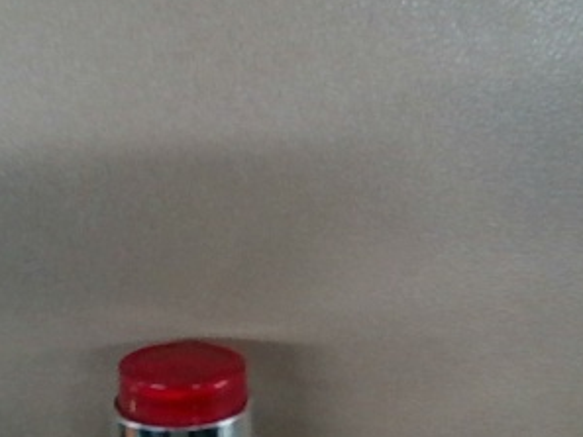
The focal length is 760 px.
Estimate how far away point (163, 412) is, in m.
0.13
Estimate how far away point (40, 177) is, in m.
0.15
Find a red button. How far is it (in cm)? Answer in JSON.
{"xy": [185, 385], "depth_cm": 12.9}
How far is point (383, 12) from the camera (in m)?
0.14
